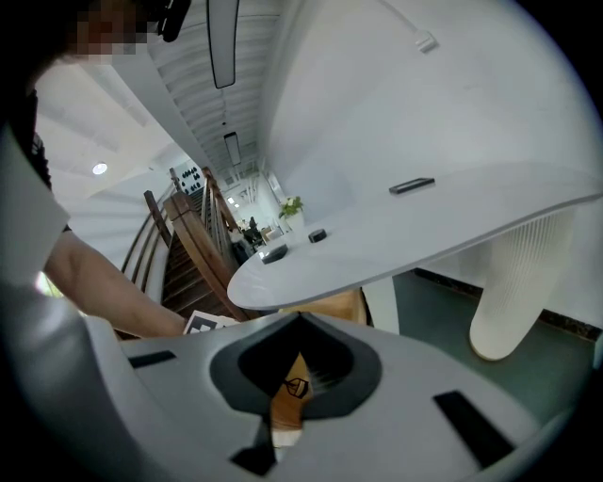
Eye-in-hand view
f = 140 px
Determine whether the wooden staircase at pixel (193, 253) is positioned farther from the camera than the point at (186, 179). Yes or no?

no

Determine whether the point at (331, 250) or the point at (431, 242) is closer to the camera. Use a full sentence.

Looking at the point at (331, 250) and the point at (431, 242), the camera sits closer to the point at (431, 242).

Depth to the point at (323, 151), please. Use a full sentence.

Looking through the camera, the point at (323, 151) is about 122.7 cm away.

